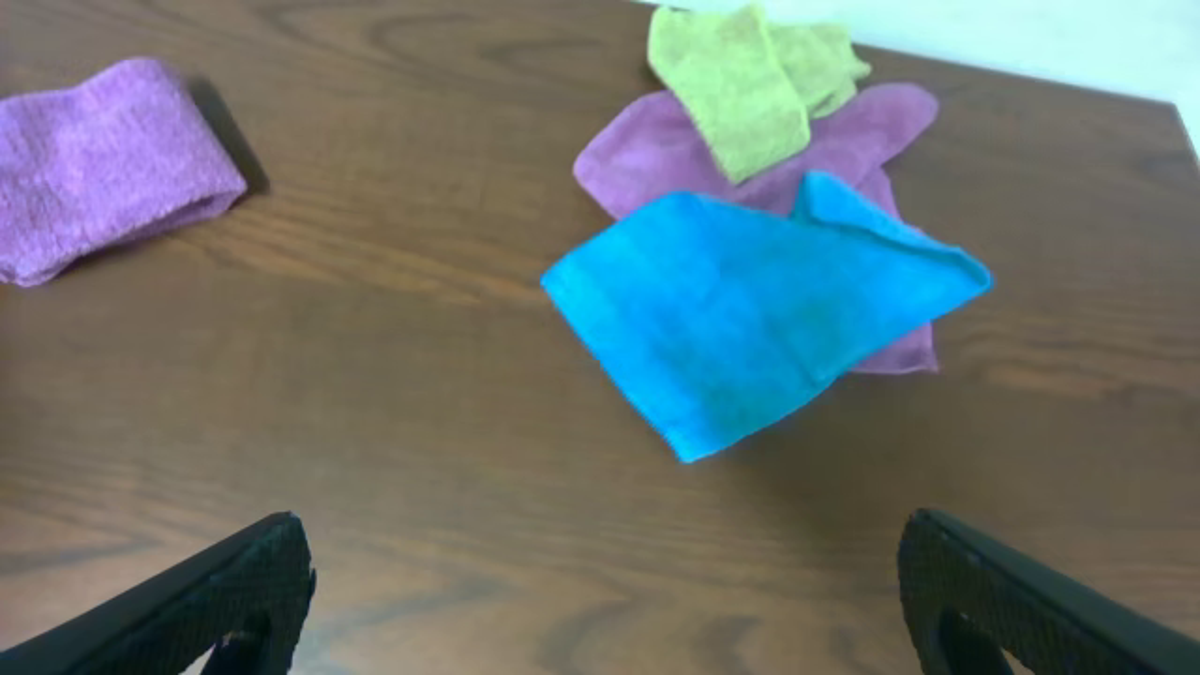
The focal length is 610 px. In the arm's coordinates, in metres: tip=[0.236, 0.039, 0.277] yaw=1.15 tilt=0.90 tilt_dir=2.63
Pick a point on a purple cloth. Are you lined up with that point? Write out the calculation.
Purple cloth: pixel (644, 160)
Going straight down, the gripper lands at: (539, 615)
Error right in the image ≈ 0.065 m
Error up in the image ≈ 0.325 m
Image right, in the arm's axes = (cos(yaw), sin(yaw)) = (cos(1.15), sin(1.15)) = (0.408, 0.913)
Image up, in the arm's axes = (-sin(yaw), cos(yaw)) = (-0.913, 0.408)
Move = error right × image right + error up × image up = 0.065 × (0.408, 0.913) + 0.325 × (-0.913, 0.408) = (-0.270, 0.192) m
New position = tip + move = (0.236, 0.039) + (-0.270, 0.192) = (-0.034, 0.231) m
Length of the move = √((-0.270)² + 0.192²) = 0.331 m
Lined up (within 0.02 m)? 0.331 ≥ 0.02, so no
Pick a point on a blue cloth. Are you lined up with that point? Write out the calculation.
Blue cloth: pixel (726, 300)
Going straight down, the gripper lands at: (539, 615)
Error right in the image ≈ 0.120 m
Error up in the image ≈ 0.202 m
Image right, in the arm's axes = (cos(yaw), sin(yaw)) = (cos(1.15), sin(1.15)) = (0.408, 0.913)
Image up, in the arm's axes = (-sin(yaw), cos(yaw)) = (-0.913, 0.408)
Move = error right × image right + error up × image up = 0.120 × (0.408, 0.913) + 0.202 × (-0.913, 0.408) = (-0.135, 0.192) m
New position = tip + move = (0.236, 0.039) + (-0.135, 0.192) = (0.101, 0.231) m
Length of the move = √((-0.135)² + 0.192²) = 0.235 m
Lined up (within 0.02 m)? 0.235 ≥ 0.02, so no
